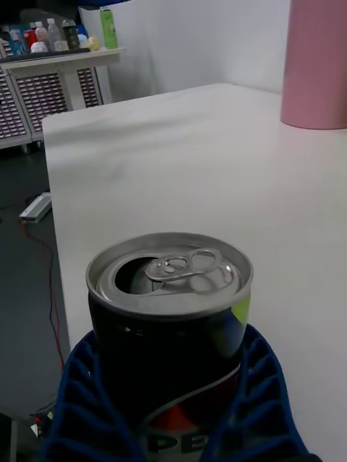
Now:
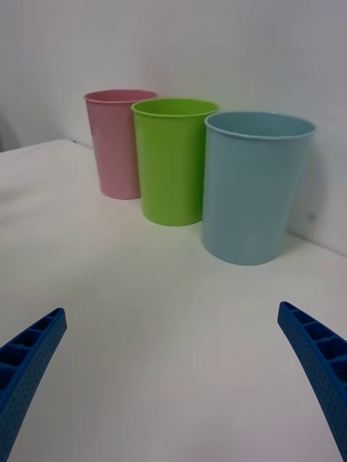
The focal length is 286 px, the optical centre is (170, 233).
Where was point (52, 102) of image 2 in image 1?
[215, 40]
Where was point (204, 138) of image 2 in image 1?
out of view
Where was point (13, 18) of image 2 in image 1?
out of view
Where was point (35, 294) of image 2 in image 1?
[217, 214]
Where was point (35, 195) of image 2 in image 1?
[198, 123]
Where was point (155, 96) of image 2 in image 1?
out of view
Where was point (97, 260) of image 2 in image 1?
[301, 187]
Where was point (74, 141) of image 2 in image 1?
[235, 84]
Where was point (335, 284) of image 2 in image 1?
out of view
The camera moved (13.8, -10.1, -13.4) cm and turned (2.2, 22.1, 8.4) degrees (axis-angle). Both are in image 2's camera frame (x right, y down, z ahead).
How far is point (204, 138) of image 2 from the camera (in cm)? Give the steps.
In image 1: out of view, so can't triangulate
Depth: about 49.8 cm
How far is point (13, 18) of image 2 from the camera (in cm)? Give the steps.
In image 1: out of view, so can't triangulate
Depth: about 100.3 cm
